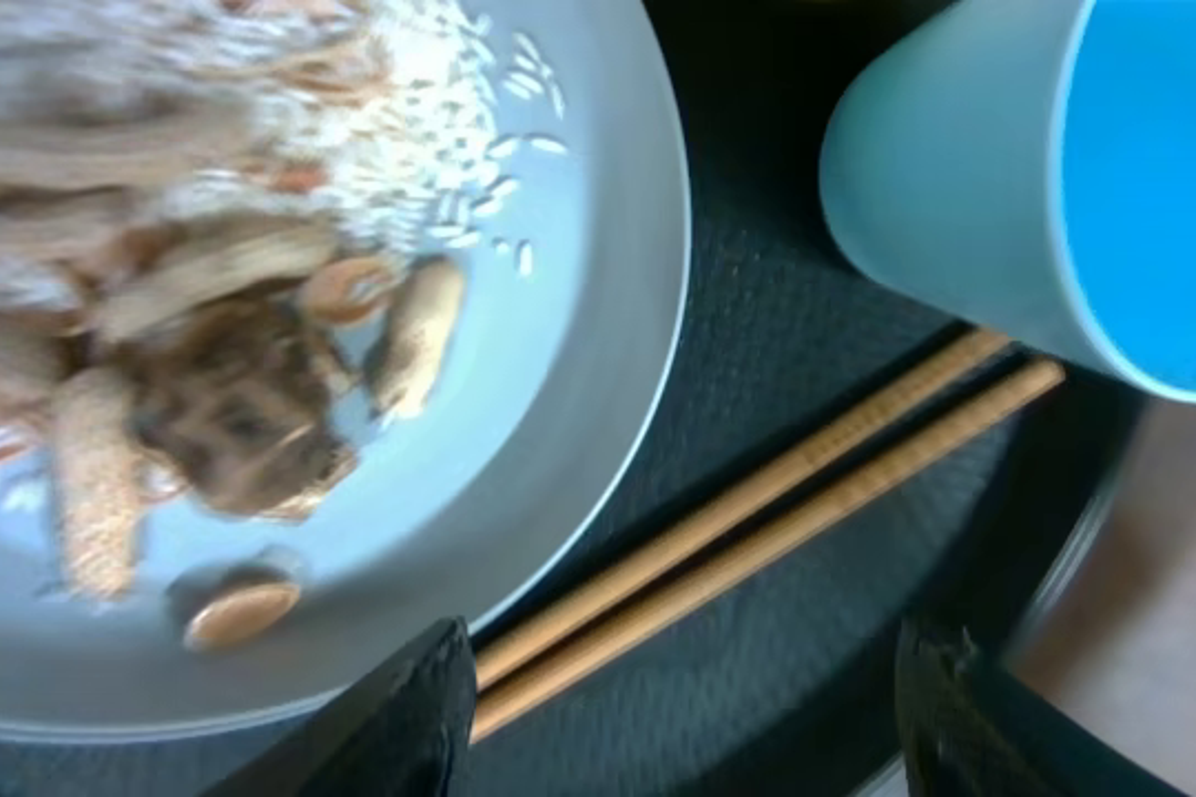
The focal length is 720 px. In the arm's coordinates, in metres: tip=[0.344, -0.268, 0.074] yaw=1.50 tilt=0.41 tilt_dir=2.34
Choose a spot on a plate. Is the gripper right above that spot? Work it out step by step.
Plate: pixel (470, 499)
Going straight down, the gripper lands at: (603, 514)
Gap right in the picture ≈ -0.027 m
Gap up in the picture ≈ 0.002 m
Picture right, in the arm's axes = (cos(yaw), sin(yaw)) = (cos(1.50), sin(1.50)) = (0.071, 0.997)
Picture up, in the arm's axes = (-sin(yaw), cos(yaw)) = (-0.997, 0.071)
Move = gap right × picture right + gap up × picture up = -0.027 × (0.071, 0.997) + 0.002 × (-0.997, 0.071) = (-0.004, -0.027) m
New position = tip + move = (0.344, -0.268) + (-0.004, -0.027) = (0.340, -0.295) m
Length of the move = √((-0.004)² + (-0.027)²) = 0.027 m
Lined up (within 0.02 m)? 0.027 ≥ 0.02, so no
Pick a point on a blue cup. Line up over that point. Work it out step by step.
Blue cup: pixel (1110, 162)
Going straight down, the gripper lands at: (603, 514)
Gap right in the picture ≈ 0.097 m
Gap up in the picture ≈ 0.074 m
Picture right, in the arm's axes = (cos(yaw), sin(yaw)) = (cos(1.50), sin(1.50)) = (0.071, 0.997)
Picture up, in the arm's axes = (-sin(yaw), cos(yaw)) = (-0.997, 0.071)
Move = gap right × picture right + gap up × picture up = 0.097 × (0.071, 0.997) + 0.074 × (-0.997, 0.071) = (-0.067, 0.102) m
New position = tip + move = (0.344, -0.268) + (-0.067, 0.102) = (0.277, -0.166) m
Length of the move = √((-0.067)² + 0.102²) = 0.122 m
Lined up already (within 0.02 m)? 0.122 ≥ 0.02, so no
